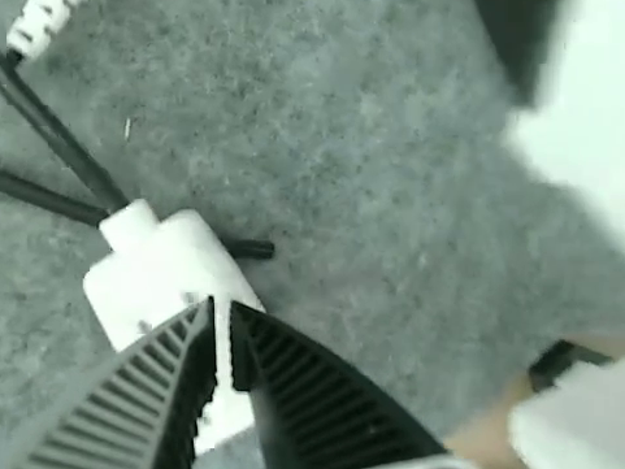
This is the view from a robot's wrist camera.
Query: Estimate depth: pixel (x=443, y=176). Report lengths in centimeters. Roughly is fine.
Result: 17 centimeters.
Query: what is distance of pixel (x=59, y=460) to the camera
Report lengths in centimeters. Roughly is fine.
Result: 8 centimeters.
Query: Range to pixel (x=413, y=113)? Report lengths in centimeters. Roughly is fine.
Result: 17 centimeters.
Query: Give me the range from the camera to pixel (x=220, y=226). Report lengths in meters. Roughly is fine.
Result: 0.16 meters.
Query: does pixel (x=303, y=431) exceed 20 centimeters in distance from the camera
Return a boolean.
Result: False
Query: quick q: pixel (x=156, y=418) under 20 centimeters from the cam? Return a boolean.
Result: True
